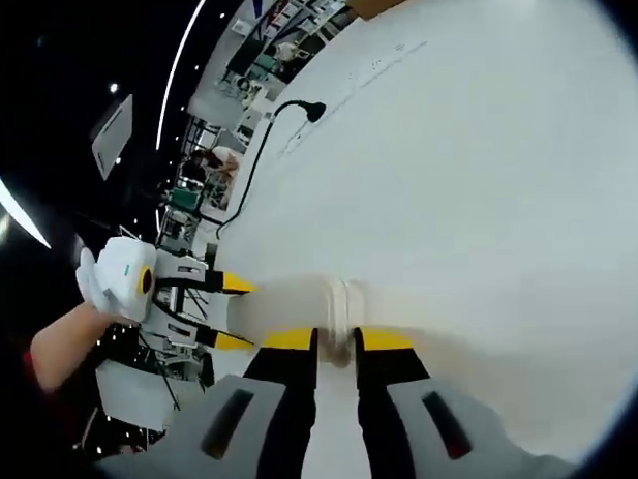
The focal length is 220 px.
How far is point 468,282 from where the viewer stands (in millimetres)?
92

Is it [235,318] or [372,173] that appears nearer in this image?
[372,173]

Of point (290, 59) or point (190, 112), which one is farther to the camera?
point (190, 112)

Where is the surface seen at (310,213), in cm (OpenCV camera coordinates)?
(-0.9, -2.8, 23.9)

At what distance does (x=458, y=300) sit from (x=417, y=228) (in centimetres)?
5.3

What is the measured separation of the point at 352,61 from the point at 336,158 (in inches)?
10.06

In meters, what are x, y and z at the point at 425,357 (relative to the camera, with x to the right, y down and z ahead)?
(0.057, 0.066, 0.097)

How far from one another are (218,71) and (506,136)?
6.666 m

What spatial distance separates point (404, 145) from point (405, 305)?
12.2 cm

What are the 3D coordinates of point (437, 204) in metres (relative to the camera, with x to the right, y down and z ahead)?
(0.073, -0.021, 0.120)

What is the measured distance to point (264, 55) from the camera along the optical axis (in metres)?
2.835

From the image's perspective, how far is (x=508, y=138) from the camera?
8.4 centimetres

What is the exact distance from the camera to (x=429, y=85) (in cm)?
14.5

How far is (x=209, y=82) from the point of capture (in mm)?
4264

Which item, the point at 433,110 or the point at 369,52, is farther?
the point at 369,52

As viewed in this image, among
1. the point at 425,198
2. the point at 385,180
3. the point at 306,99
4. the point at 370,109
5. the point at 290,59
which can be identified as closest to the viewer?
the point at 425,198

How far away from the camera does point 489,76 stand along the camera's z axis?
94 millimetres

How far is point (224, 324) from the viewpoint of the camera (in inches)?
15.92

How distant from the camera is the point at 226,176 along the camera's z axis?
88.19 inches

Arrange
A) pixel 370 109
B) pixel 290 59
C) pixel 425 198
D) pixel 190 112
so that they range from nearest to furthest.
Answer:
pixel 425 198 < pixel 370 109 < pixel 290 59 < pixel 190 112

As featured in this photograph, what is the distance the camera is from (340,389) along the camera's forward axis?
5.23 inches

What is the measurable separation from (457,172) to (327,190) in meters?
0.138

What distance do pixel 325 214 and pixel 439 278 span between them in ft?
0.437
